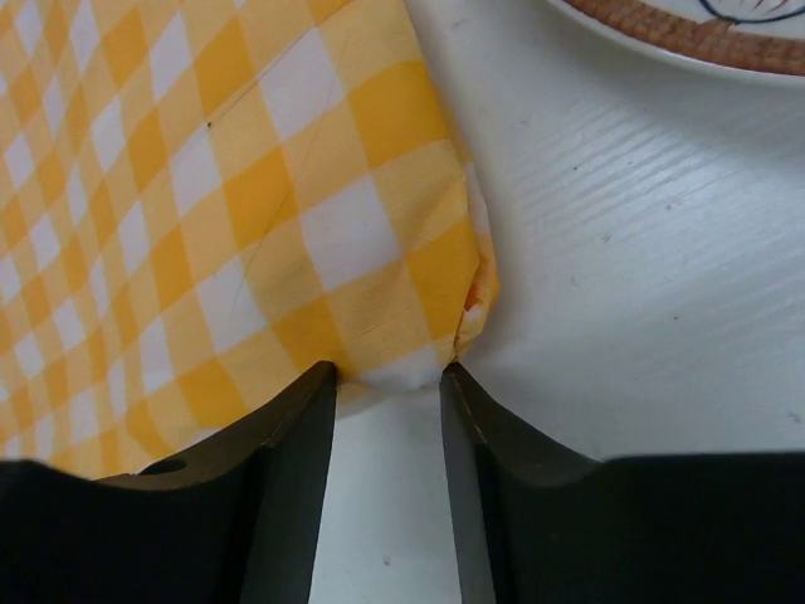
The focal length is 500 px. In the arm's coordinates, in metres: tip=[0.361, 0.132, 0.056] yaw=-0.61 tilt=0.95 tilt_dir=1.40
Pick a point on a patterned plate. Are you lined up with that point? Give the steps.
Patterned plate: pixel (752, 38)
Where the gripper would land, going straight down: (403, 365)
Offset right in the image ≈ 0.089 m
Offset up in the image ≈ 0.074 m
Image right, in the arm's axes = (cos(yaw), sin(yaw)) = (cos(-0.61), sin(-0.61)) = (0.820, -0.573)
Image up, in the arm's axes = (-sin(yaw), cos(yaw)) = (0.573, 0.820)
Move = offset right × image right + offset up × image up = 0.089 × (0.820, -0.573) + 0.074 × (0.573, 0.820) = (0.115, 0.010) m
Target = tip + move = (0.361, 0.132) + (0.115, 0.010) = (0.476, 0.142) m
Distance to move = √(0.115² + 0.010²) = 0.115 m
Lined up (within 0.02 m)? 0.115 ≥ 0.02, so no
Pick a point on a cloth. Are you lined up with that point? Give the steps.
Cloth: pixel (242, 201)
Where the gripper would land, going straight down: (403, 365)
Offset right in the image ≈ -0.065 m
Offset up in the image ≈ 0.057 m
Image right, in the arm's axes = (cos(yaw), sin(yaw)) = (cos(-0.61), sin(-0.61)) = (0.820, -0.573)
Image up, in the arm's axes = (-sin(yaw), cos(yaw)) = (0.573, 0.820)
Move = offset right × image right + offset up × image up = -0.065 × (0.820, -0.573) + 0.057 × (0.573, 0.820) = (-0.021, 0.084) m
Target = tip + move = (0.361, 0.132) + (-0.021, 0.084) = (0.340, 0.216) m
Distance to move = √((-0.021)² + 0.084²) = 0.087 m
Lined up (within 0.02 m)? 0.087 ≥ 0.02, so no
